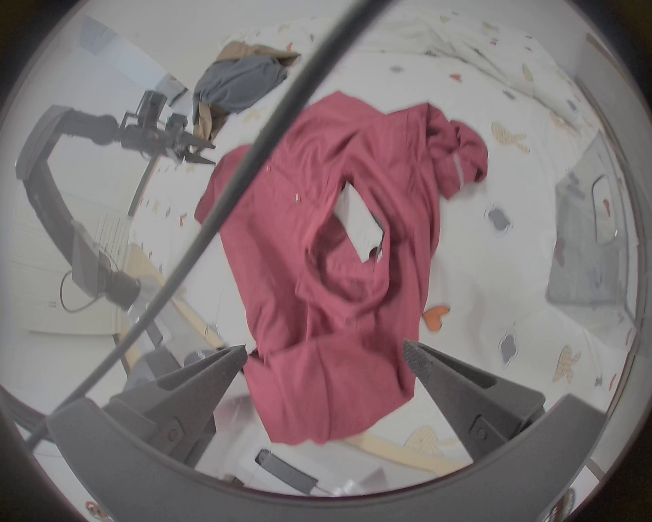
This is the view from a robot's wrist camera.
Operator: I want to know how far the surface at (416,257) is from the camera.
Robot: Maybe 189 mm.
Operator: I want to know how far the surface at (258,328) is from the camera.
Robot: Maybe 201 mm.
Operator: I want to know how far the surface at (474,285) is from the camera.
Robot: Maybe 181 mm.
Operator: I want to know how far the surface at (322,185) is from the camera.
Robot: Maybe 269 mm.
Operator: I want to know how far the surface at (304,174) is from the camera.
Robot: Maybe 284 mm.
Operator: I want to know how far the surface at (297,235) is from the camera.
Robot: Maybe 266 mm.
